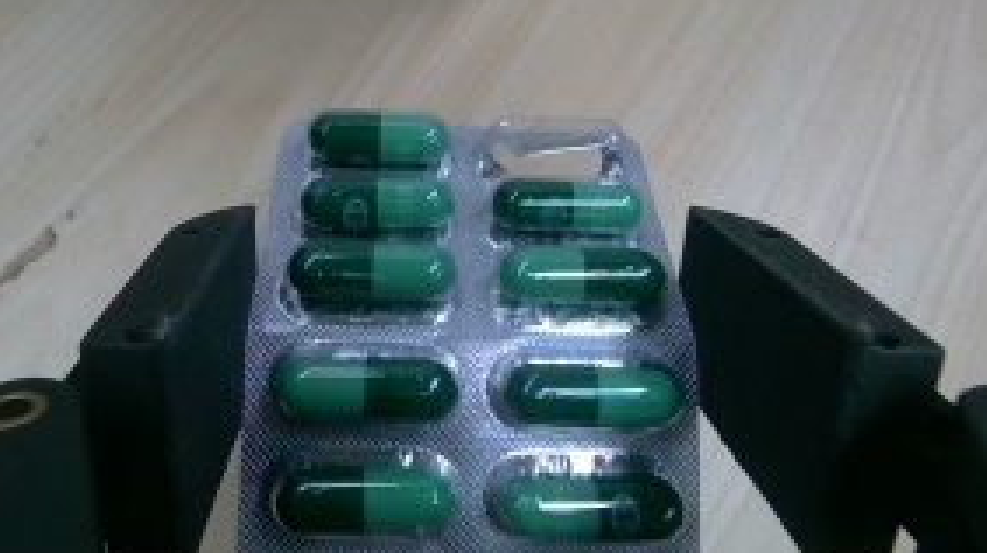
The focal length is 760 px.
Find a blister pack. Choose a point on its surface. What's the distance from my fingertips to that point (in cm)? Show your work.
Where the fingertips would meet: pixel (467, 260), depth ≈ 11.4 cm
Blister pack: pixel (470, 386), depth ≈ 8.1 cm
Forward = object depth - fingertip depth = 8.1 - 11.4 = -3.3 cm
Right of the fingertips ≈ -0.2 cm
Down from the fingertips ≈ 1.1 cm
Distance = √(forward² + right² + down²) = √((-3.3)² + (-0.2)² + 1.1²) = 3.5 cm
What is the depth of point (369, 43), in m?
0.229
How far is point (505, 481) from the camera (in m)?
0.077
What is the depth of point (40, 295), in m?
0.197
